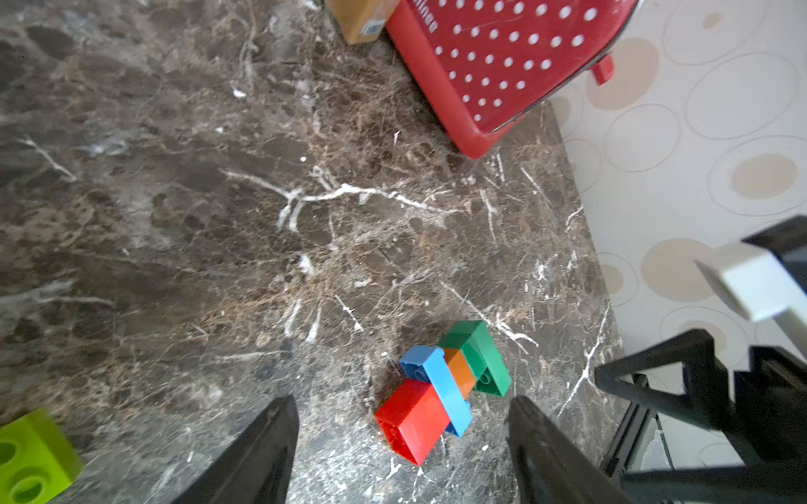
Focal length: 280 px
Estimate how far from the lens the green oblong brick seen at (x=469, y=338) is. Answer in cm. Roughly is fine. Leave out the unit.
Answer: 24
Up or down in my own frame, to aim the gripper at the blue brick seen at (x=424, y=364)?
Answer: down
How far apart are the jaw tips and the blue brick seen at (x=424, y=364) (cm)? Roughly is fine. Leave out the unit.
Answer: 12
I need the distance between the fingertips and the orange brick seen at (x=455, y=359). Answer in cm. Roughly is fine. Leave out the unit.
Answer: 14
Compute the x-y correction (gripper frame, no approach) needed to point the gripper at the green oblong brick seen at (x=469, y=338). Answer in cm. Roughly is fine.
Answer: right 6, then down 8
